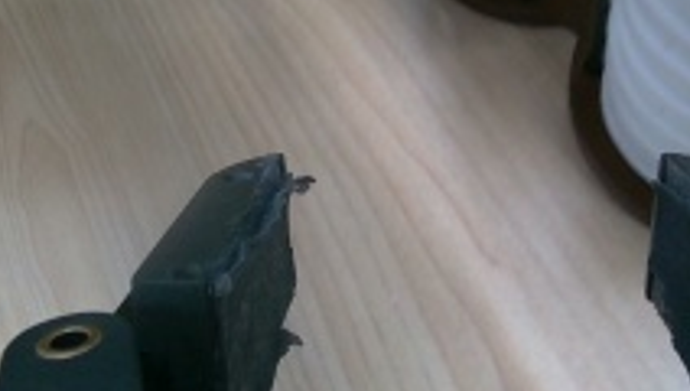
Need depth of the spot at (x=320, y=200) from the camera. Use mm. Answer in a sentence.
The spot at (x=320, y=200) sits 245 millimetres from the camera.
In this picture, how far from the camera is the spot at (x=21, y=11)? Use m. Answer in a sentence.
The depth of the spot at (x=21, y=11) is 0.316 metres.
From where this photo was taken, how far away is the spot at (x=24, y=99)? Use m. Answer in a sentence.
In this image, the depth of the spot at (x=24, y=99) is roughly 0.297 metres.
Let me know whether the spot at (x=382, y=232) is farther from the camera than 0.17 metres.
yep
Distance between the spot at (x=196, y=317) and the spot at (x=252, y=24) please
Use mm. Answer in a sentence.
Between the spot at (x=196, y=317) and the spot at (x=252, y=24), the distance is 226 millimetres.
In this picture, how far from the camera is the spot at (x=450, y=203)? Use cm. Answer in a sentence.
The spot at (x=450, y=203) has a depth from the camera of 23.1 centimetres.
